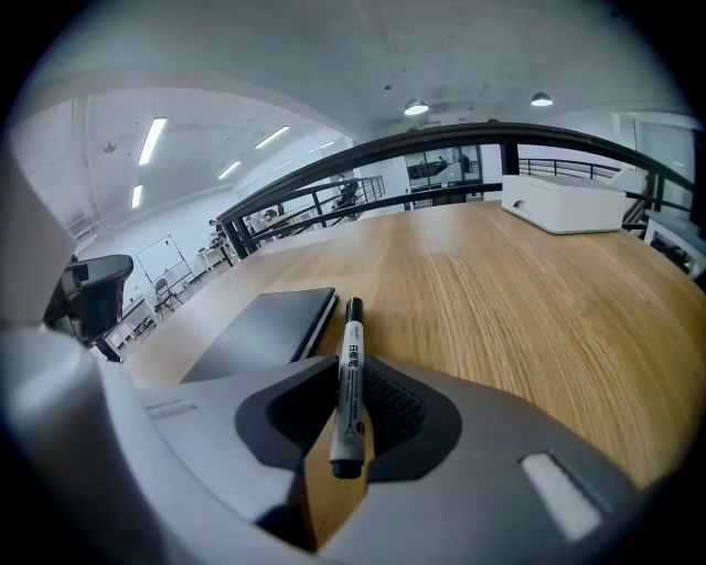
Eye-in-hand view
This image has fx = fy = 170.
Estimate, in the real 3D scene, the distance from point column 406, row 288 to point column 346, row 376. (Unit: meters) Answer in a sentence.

The Euclidean distance from point column 406, row 288 to point column 346, row 376 measures 0.125 m.

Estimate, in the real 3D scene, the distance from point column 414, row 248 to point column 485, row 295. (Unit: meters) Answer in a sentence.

The Euclidean distance from point column 414, row 248 to point column 485, row 295 measures 0.151 m.

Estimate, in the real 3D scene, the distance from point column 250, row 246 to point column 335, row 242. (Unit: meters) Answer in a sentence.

The Euclidean distance from point column 250, row 246 to point column 335, row 242 measures 0.890 m.

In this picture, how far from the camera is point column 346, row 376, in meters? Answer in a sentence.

In this image, the depth of point column 346, row 376 is roughly 0.098 m.

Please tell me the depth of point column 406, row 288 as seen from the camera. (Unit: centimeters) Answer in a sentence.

Point column 406, row 288 lies at roughly 19.1 cm from the camera.

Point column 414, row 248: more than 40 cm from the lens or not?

No.

